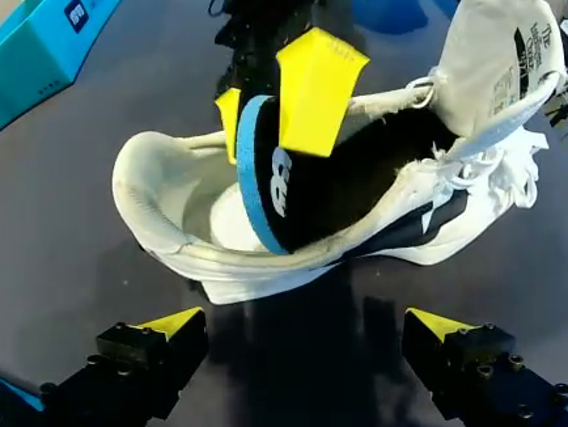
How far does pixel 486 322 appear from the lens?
0.537ft

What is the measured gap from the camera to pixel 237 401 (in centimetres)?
16.1

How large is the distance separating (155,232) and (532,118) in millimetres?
395

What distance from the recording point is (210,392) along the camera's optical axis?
0.16 meters

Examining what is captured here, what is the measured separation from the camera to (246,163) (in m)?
0.09

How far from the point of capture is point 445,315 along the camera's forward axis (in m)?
0.17

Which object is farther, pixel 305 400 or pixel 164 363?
pixel 305 400

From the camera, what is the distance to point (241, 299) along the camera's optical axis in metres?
0.18

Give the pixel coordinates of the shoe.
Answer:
(414,203)

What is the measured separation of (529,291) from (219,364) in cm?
26.4

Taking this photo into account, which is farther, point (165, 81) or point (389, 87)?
point (165, 81)

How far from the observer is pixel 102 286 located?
192 millimetres

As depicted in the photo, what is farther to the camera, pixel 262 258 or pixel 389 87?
pixel 389 87

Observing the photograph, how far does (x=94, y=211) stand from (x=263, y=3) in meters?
0.22

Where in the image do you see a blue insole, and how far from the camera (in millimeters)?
(259,182), 96 millimeters

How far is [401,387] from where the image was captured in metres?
0.16

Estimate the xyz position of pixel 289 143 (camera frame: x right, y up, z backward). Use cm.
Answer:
(0.2, 2.4, -9.2)

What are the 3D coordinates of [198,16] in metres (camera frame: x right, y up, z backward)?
(-0.128, 0.275, -0.305)

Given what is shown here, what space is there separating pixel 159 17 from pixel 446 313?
51.6 cm
